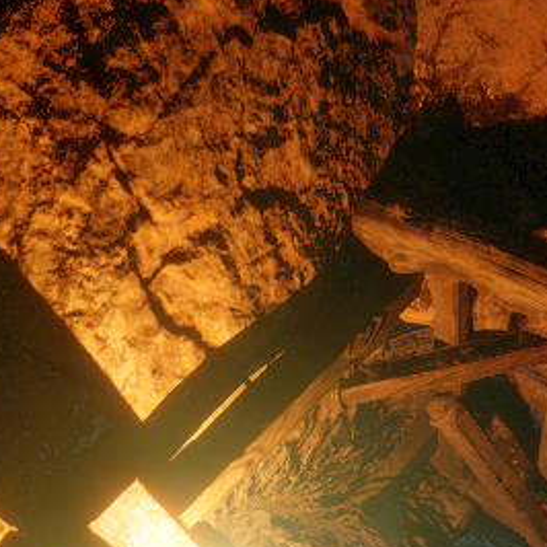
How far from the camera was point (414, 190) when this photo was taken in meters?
3.78

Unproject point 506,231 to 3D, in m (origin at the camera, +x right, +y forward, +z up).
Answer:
(1.10, 3.23, 0.17)

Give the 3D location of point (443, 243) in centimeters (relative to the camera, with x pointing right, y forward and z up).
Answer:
(84, 336, 12)

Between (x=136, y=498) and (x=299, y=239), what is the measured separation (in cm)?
154

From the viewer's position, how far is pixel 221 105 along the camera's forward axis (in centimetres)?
285

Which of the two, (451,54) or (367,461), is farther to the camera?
(367,461)

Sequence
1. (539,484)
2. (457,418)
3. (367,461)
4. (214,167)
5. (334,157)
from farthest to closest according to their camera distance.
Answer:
(367,461)
(539,484)
(457,418)
(334,157)
(214,167)

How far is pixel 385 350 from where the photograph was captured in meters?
4.73

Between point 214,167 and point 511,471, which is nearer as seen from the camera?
point 214,167

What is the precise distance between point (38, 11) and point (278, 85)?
1229 mm

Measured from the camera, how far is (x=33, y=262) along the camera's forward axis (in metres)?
2.38

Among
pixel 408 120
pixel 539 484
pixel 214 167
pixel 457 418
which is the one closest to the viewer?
pixel 214 167

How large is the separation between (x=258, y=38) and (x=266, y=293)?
1.16 metres

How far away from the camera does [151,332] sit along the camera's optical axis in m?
3.01

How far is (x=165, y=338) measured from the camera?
10.1 ft

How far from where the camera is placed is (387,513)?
636 centimetres

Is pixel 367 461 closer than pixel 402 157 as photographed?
No

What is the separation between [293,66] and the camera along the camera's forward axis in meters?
3.10

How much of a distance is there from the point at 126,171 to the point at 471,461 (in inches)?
122

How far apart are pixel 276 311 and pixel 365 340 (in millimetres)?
507

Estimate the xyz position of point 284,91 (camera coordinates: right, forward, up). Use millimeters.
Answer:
(49, 3128, 758)

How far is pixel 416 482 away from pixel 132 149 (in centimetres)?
380

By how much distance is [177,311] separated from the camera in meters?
3.08
